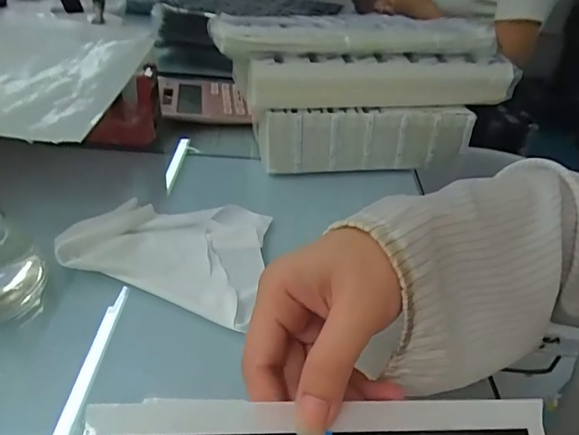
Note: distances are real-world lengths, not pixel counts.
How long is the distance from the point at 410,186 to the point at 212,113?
0.249 metres

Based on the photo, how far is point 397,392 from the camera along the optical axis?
230 millimetres

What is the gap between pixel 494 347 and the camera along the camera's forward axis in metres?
0.276

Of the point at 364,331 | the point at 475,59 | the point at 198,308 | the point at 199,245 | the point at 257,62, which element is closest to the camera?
the point at 364,331

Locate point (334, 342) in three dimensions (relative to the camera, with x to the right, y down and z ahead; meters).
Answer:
(0.020, 0.054, 0.208)

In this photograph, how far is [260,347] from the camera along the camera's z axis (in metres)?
0.223

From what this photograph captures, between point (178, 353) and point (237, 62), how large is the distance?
0.275 metres

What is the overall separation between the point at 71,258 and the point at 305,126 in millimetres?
243

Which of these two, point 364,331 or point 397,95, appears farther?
point 397,95

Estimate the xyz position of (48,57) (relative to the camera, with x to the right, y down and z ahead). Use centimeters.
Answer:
(-24.5, -16.3, 48.7)

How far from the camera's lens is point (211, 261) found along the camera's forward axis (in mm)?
379

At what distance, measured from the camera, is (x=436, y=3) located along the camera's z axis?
1.119m

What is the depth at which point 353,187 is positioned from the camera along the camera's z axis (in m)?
0.518

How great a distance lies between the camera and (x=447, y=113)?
0.492 m

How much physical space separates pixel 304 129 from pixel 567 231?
0.819 feet

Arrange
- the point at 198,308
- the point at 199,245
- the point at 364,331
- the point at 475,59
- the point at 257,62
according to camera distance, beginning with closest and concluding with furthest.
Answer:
the point at 364,331
the point at 198,308
the point at 199,245
the point at 257,62
the point at 475,59

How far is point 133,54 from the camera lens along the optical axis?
0.484 m

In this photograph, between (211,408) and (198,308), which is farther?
(198,308)

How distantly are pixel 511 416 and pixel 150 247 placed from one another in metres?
0.280

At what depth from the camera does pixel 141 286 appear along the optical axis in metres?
0.354

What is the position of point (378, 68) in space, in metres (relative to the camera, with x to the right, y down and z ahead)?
(0.086, -0.143, 0.460)

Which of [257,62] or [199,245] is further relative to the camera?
[257,62]

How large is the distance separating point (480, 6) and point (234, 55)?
817 millimetres
